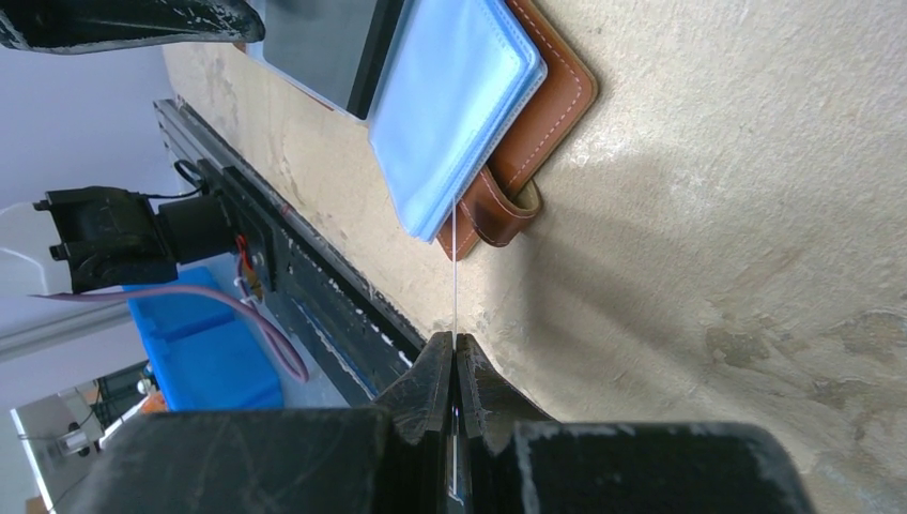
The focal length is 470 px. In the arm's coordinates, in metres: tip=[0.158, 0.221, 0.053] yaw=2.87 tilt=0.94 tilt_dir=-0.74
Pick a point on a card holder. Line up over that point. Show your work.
Card holder: pixel (467, 70)
Where the gripper would land: (553, 299)
Offset right in the image ~ -0.026 m
Offset up in the image ~ 0.080 m
Image right, in the arm's axes = (cos(yaw), sin(yaw)) = (cos(2.87), sin(2.87)) = (-0.963, 0.268)
Image up, in the arm's axes = (-sin(yaw), cos(yaw)) = (-0.268, -0.963)
Move = offset right * image right + offset up * image up = -0.026 * (-0.963, 0.268) + 0.080 * (-0.268, -0.963) = (0.004, -0.084) m
New position = tip + move = (0.158, 0.221) + (0.004, -0.084) = (0.162, 0.137) m
Length of the move = sqrt(0.004**2 + (-0.084)**2) = 0.084 m
Lined up to begin with (within 0.02 m)? 0.084 >= 0.02, so no
